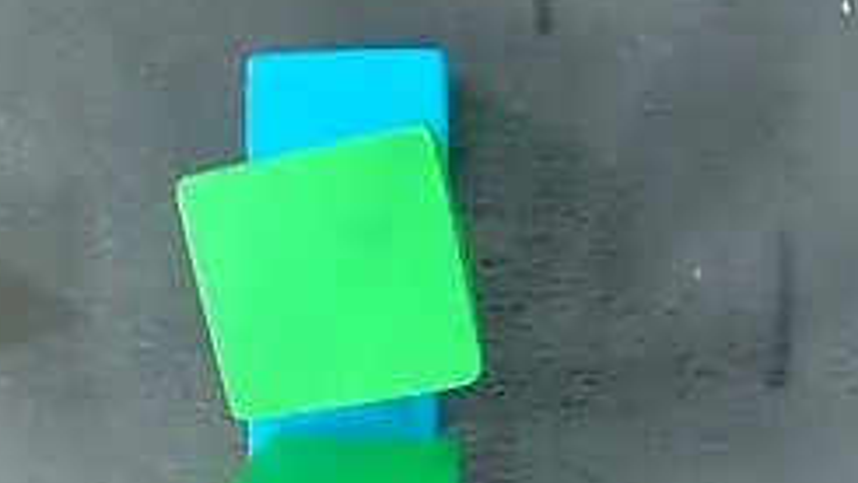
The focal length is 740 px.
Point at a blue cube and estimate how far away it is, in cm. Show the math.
Position in the image: (320, 96)
Edges: (245, 105), (445, 98)
Apparent span = sqrt((445 - 245)^2 + (105 - 98)^2) = 200 px
Physical span: about 3.0 cm
Depth = focal length * physical span / apparent span = 740 * 3.0 / 200 = 11.1 cm
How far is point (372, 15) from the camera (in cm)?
13.2
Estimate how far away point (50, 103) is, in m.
0.141
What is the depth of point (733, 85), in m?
0.127
